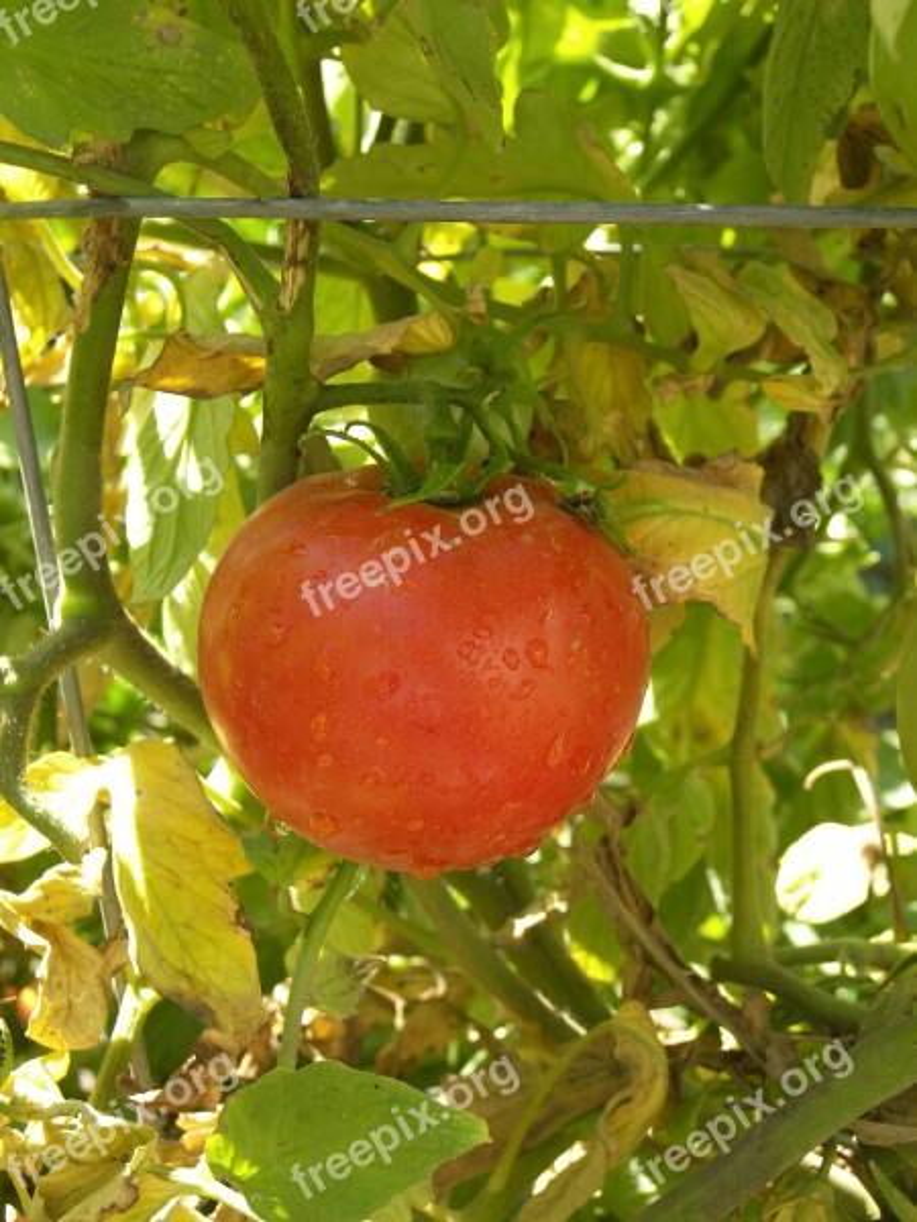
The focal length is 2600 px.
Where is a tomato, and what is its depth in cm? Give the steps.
Position in the image: (420, 669)
Endpoints: (200, 644), (640, 689)
Span in the image = sqrt((640 - 200)**2 + (689 - 644)**2) = 442 px
Actual span ~ 7.5 cm
Distance from the camera = focal length * actual span / span in the image = 2600 * 7.5 / 442 = 44.1 cm
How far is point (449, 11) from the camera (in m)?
0.43
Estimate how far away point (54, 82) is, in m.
0.45
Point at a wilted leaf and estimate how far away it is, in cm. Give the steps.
Position in the image: (249, 355)
Endpoints: (131, 379), (449, 335)
Span in the image = sqrt((449 - 131)**2 + (379 - 335)**2) = 321 px
Actual span ~ 5.8 cm
Distance from the camera = focal length * actual span / span in the image = 2600 * 5.8 / 321 = 47.0 cm
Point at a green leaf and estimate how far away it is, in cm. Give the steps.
Position in the image: (488, 172)
Endpoints: (329, 176), (610, 151)
Span in the image = sqrt((610 - 329)**2 + (176 - 151)**2) = 282 px
Actual span ~ 5.8 cm
Distance from the camera = focal length * actual span / span in the image = 2600 * 5.8 / 282 = 53.5 cm
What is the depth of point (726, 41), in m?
0.67
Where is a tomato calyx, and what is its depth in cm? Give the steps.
Position in the image: (469, 475)
Endpoints: (314, 426), (612, 508)
Span in the image = sqrt((612 - 314)**2 + (508 - 426)**2) = 309 px
Actual span ~ 5.3 cm
Distance from the camera = focal length * actual span / span in the image = 2600 * 5.3 / 309 = 44.6 cm
